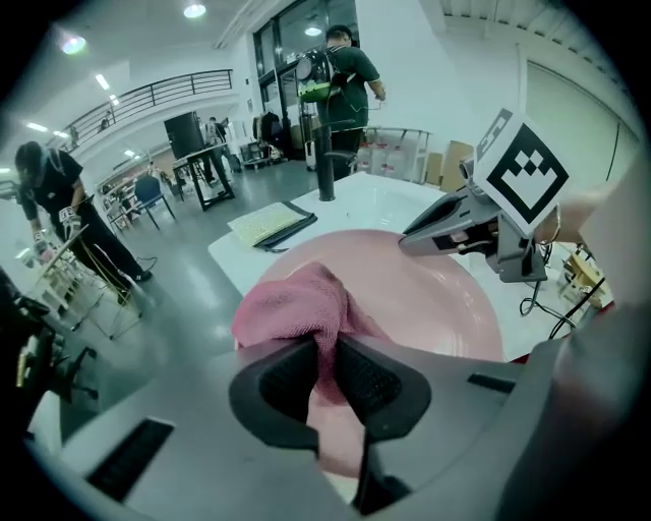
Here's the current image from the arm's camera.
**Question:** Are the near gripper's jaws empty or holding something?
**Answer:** They are holding something soft and pink.

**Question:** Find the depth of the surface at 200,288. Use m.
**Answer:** 0.89

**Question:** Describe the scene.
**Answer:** A gripper holds a pink cloth over a round pink dish on a white table, with a second gripper bearing a black-and-white marker at the right. Behind it is a bright, open workspace with a grey floor, where people in dark clothes are standing. A railing runs along an upper level in the background.

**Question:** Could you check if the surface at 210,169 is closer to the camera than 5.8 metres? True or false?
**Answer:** True

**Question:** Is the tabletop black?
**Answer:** No, the tabletop is white.

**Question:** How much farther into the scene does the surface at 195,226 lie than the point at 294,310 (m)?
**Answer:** 1.39

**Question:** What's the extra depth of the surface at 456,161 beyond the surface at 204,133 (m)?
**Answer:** 0.38

